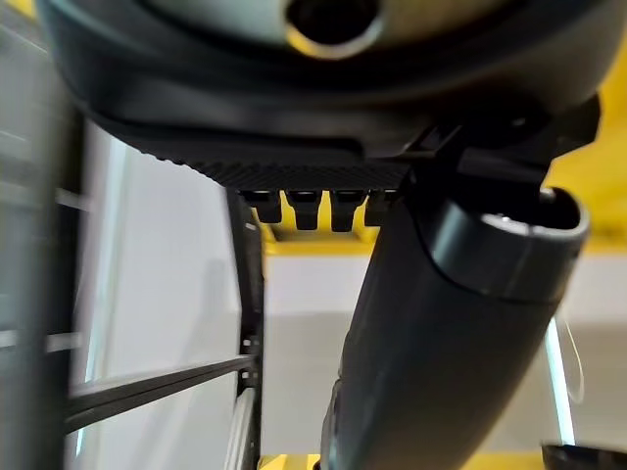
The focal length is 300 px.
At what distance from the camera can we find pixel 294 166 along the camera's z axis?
76 mm

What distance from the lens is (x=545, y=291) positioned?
0.058 metres

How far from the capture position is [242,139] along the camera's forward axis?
6.1 centimetres

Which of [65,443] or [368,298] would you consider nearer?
[368,298]

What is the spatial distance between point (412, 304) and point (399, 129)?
36mm

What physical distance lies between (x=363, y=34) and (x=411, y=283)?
46mm

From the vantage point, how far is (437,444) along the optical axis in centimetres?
7.8

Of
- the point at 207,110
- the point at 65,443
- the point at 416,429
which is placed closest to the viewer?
the point at 207,110

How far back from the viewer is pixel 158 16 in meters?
0.044

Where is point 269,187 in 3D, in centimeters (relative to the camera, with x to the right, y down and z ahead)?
(-1.7, -1.7, 8.8)

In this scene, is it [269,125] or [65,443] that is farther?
[65,443]

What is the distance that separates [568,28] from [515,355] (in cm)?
6.0

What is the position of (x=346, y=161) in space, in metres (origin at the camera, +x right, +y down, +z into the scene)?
(0.004, -0.020, 0.070)

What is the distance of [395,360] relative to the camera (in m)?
0.070

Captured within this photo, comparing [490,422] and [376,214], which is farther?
[376,214]

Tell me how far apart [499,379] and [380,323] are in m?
0.029

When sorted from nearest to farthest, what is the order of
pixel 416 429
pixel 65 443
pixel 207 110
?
pixel 207 110, pixel 416 429, pixel 65 443

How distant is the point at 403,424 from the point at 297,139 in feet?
0.242

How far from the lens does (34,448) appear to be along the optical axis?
0.112 metres

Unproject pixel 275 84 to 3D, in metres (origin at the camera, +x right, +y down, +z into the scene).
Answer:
(-0.009, -0.027, 0.050)

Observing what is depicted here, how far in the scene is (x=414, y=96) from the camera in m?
0.050

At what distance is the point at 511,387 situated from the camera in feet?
0.230
